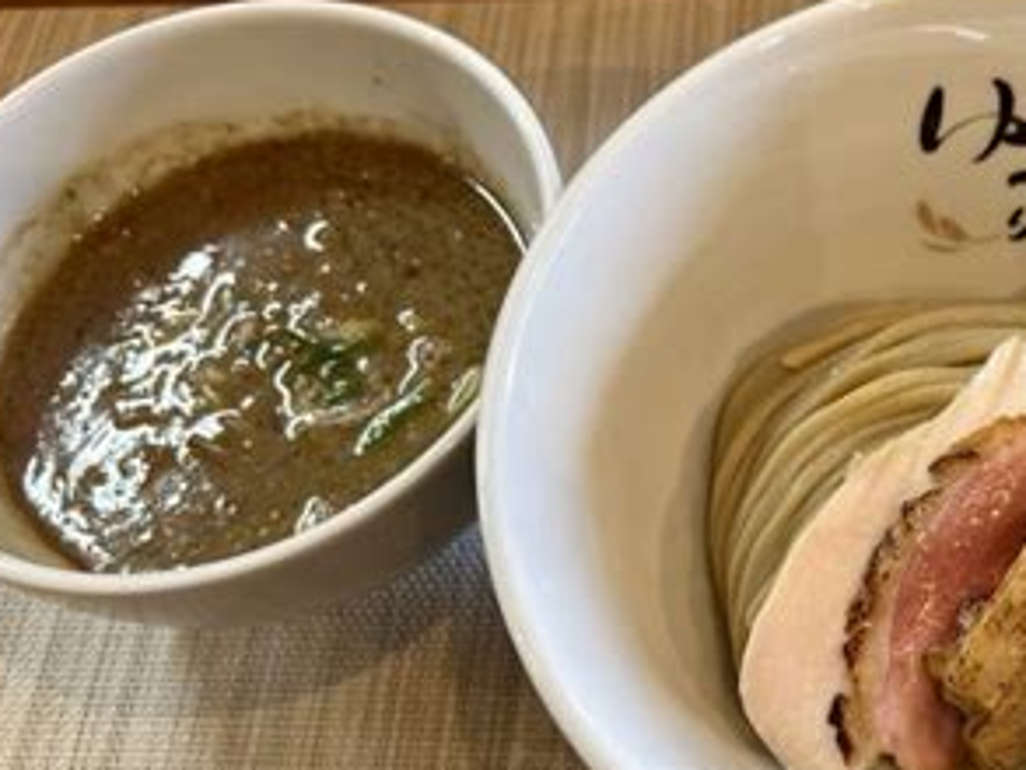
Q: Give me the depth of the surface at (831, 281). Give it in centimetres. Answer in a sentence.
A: From the lens, the surface at (831, 281) is about 50.5 cm away.
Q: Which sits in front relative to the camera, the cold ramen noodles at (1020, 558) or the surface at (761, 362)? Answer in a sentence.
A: Looking at the cold ramen noodles at (1020, 558) and the surface at (761, 362), the camera sits closer to the cold ramen noodles at (1020, 558).
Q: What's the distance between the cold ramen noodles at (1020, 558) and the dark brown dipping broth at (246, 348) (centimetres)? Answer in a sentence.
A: Between the cold ramen noodles at (1020, 558) and the dark brown dipping broth at (246, 348), the distance is 16.4 cm.
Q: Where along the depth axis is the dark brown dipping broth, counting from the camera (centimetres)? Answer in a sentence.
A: Looking through the camera, the dark brown dipping broth is about 47.8 cm away.
